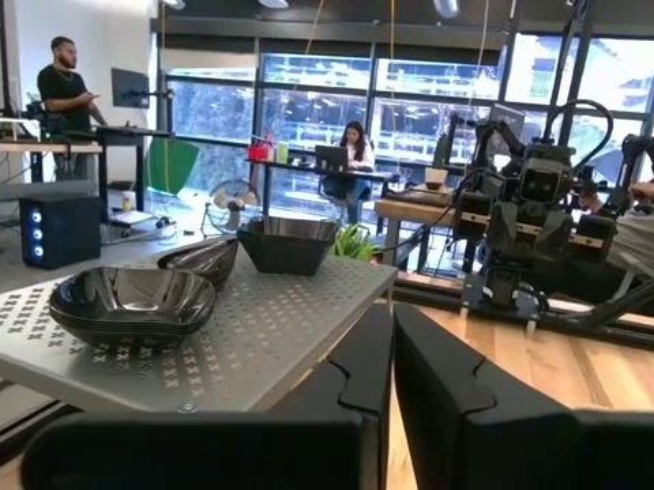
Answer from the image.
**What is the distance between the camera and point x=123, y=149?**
About 3.963 m.

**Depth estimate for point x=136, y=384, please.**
About 0.211 m.

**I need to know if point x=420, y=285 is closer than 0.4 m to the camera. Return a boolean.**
False

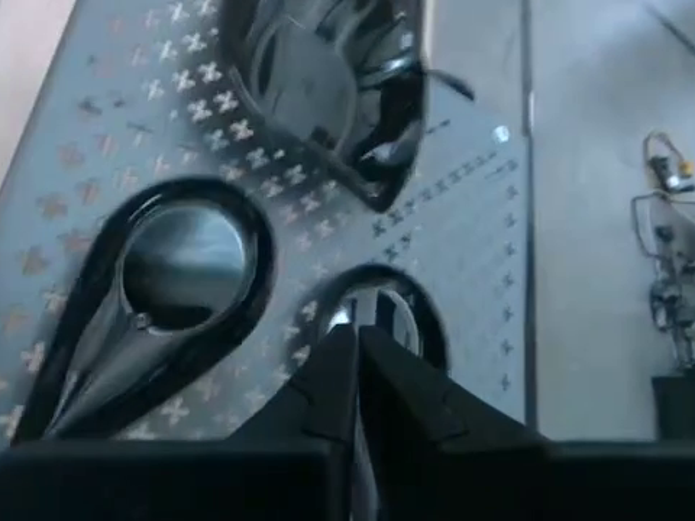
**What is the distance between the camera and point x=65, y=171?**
About 0.130 m.

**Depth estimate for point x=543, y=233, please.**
About 2.220 m.

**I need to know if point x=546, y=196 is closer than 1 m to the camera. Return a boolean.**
False

